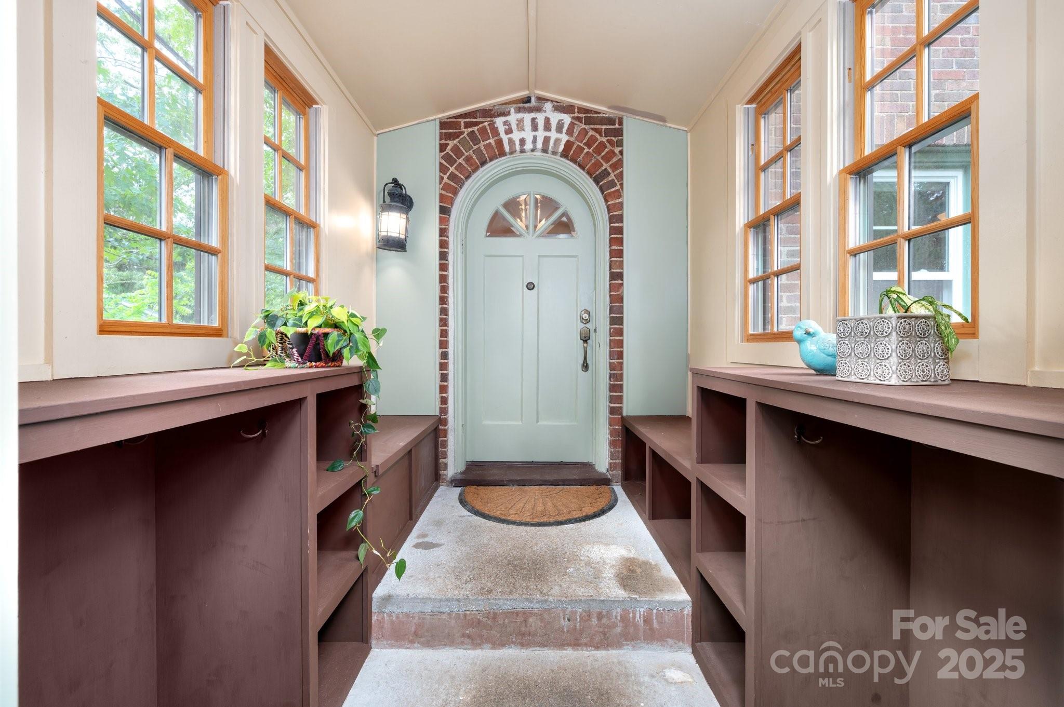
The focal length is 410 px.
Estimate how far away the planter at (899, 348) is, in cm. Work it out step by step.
Opposite edges: (836, 353), (948, 353)
Actual size ≈ 26.6 cm
Apparent size = 948 - 836 = 112 px
Distance from the camera = focal length · actual size / apparent size = 410 · 26.6 / 112 = 97.4 cm
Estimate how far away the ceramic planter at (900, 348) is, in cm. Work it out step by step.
Opposite edges: (836, 354), (949, 355)
Actual size ≈ 26.8 cm
Apparent size = √((949 - 836)² + (355 - 354)²) = 113 px
Distance from the camera = focal length · actual size / apparent size = 410 · 26.8 / 113 = 97.2 cm
